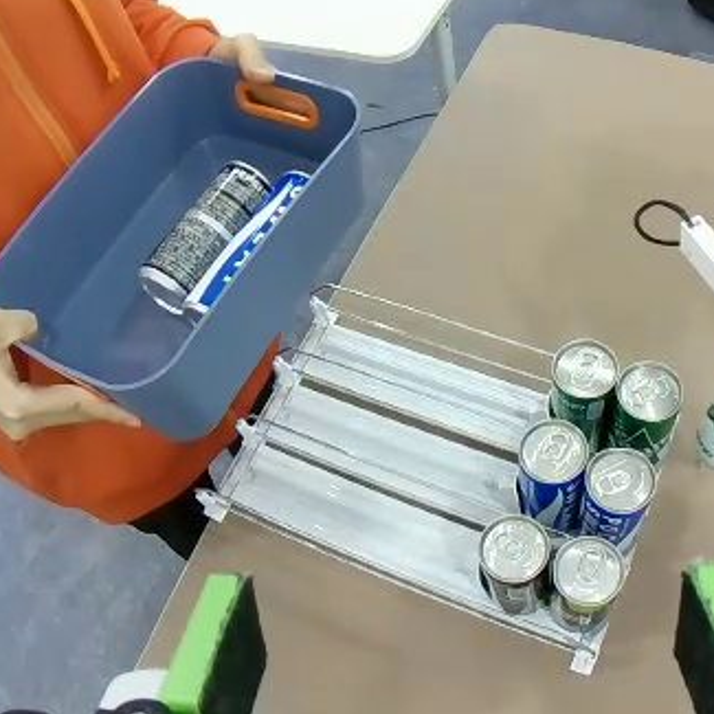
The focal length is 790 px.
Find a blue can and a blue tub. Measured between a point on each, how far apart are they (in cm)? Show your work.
Blue can: pixel (552, 453), depth ~ 57.0 cm
Blue tub: pixel (69, 266), depth ~ 56.6 cm
Offset across the image ~ 40.1 cm
Depth offset = 57.0 - 56.6 = 0.4 cm
Total distance = sqrt(offset across the image**2 + depth offset**2) = sqrt(40.1**2 + 0.4**2) = 40.1 cm
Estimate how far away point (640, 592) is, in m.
0.648
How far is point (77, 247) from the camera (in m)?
0.568
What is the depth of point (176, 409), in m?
0.499
